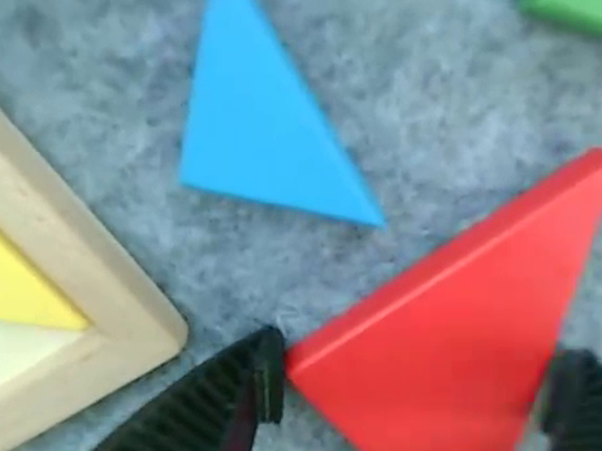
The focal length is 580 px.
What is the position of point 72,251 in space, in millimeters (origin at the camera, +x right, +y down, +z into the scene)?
(-37, 4, 97)

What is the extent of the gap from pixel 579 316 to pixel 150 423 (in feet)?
0.26

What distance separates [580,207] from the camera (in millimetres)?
93

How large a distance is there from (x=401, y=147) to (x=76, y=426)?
88 mm

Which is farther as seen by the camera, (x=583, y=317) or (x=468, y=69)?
(x=583, y=317)

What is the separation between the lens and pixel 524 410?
0.371 ft

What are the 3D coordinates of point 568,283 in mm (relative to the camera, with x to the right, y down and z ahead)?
(46, 10, 100)

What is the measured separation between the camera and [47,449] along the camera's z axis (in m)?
0.13

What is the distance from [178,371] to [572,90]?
0.09 metres

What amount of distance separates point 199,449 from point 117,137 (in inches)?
1.99

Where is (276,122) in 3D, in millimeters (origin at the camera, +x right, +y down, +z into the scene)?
(-4, -15, 86)

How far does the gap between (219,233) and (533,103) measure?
0.06 m

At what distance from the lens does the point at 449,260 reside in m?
0.10

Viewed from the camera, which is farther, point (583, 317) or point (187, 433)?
point (583, 317)

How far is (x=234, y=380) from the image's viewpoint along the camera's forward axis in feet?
0.33

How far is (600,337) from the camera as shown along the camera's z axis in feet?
0.37

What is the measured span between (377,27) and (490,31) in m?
0.02

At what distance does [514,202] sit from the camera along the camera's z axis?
9.9 cm

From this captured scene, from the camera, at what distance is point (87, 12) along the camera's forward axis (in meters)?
0.09

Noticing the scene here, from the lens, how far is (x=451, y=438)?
0.380 ft
